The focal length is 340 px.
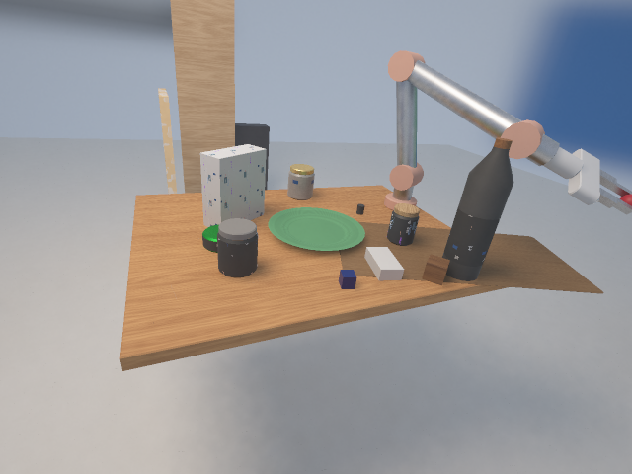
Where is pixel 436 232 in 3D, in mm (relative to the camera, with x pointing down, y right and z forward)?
(-13, 357, 1006)

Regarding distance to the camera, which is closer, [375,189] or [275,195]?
[275,195]

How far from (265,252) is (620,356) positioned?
197.9cm

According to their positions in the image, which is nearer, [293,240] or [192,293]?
[192,293]

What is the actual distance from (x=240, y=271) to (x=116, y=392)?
38.02 inches

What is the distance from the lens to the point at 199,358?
1438 millimetres

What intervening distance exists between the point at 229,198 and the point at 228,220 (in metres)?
0.165

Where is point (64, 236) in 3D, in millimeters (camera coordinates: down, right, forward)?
(-3, -1614, 2190)

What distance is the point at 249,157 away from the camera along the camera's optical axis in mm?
860

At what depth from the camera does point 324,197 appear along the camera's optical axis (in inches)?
45.96

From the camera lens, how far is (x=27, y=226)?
225.0 centimetres

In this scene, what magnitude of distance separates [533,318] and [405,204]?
1.532 metres

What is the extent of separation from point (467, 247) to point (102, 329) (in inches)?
61.34

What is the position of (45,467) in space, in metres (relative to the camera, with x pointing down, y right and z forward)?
(0.691, -0.809, 1.022)

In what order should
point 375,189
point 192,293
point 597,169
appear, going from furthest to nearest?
point 375,189
point 597,169
point 192,293

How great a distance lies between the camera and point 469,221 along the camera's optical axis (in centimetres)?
72.5

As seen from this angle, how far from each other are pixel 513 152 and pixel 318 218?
514 millimetres

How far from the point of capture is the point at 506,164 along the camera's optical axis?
2.221ft

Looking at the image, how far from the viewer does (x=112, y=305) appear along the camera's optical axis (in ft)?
5.478

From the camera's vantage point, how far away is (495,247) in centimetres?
95.8

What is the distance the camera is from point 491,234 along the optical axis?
732 mm

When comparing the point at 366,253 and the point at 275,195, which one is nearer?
the point at 366,253

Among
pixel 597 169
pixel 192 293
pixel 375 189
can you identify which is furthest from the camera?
pixel 375 189
